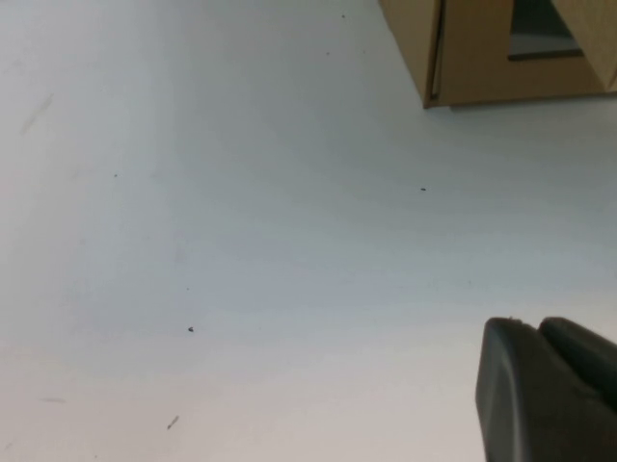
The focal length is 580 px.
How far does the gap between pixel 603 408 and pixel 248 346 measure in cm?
19.8

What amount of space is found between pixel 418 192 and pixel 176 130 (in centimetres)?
17.5

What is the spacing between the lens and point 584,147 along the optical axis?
0.377 m

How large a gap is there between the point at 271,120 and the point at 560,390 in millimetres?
349

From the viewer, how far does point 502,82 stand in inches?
15.82

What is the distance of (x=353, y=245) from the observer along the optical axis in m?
0.316

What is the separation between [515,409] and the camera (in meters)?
0.086

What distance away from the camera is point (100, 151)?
393 mm

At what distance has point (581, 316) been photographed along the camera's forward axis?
10.86 inches

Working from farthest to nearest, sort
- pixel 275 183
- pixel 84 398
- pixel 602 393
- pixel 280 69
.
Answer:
pixel 280 69 > pixel 275 183 > pixel 84 398 > pixel 602 393

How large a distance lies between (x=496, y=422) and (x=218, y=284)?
0.684 ft

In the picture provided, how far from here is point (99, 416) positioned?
0.809 ft

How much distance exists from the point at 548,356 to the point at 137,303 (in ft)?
0.749

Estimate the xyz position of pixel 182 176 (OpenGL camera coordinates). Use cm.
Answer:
(-7.5, 3.9, -36.9)

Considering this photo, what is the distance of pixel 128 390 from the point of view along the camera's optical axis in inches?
10.04

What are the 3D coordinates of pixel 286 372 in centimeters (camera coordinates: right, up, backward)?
(-0.7, -5.9, -25.8)

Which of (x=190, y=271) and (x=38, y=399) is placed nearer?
(x=38, y=399)

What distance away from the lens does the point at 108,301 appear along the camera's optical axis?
293 millimetres

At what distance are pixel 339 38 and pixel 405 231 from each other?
0.253 m

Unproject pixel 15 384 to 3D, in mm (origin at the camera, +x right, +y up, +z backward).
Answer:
(-126, -64, -260)

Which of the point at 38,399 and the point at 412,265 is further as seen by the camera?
the point at 412,265

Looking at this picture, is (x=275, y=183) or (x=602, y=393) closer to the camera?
(x=602, y=393)

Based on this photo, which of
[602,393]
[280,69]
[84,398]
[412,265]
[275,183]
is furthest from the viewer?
[280,69]
